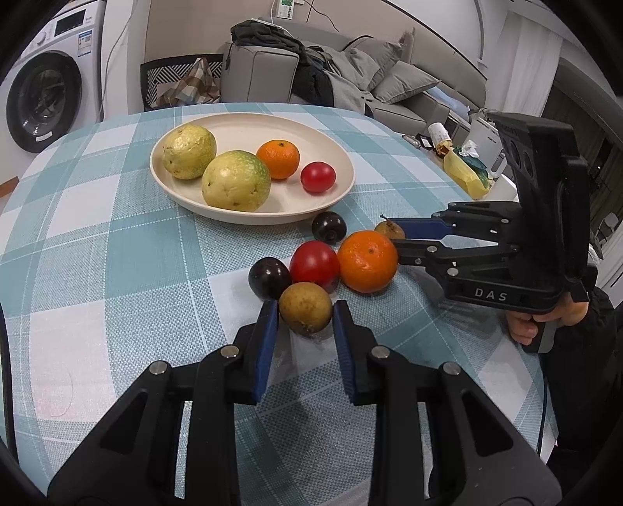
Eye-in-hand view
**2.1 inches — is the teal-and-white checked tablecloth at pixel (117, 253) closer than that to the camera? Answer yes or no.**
no

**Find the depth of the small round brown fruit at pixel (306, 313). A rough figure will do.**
4 inches

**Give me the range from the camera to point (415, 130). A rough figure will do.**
49 inches

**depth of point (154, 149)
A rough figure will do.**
7 inches

